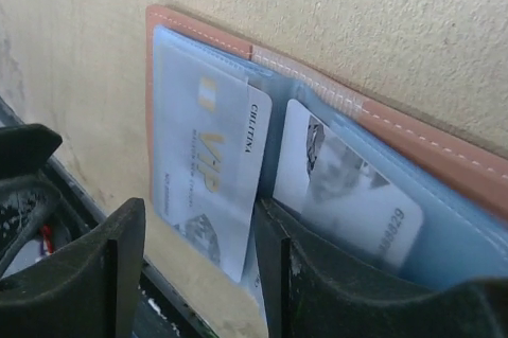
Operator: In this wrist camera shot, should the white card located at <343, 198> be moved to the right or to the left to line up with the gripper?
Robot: left
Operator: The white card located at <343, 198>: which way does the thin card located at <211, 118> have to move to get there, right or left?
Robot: right
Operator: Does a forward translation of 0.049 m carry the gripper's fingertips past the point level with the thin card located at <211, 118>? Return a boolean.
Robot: true
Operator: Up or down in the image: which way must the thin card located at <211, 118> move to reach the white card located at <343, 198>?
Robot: down
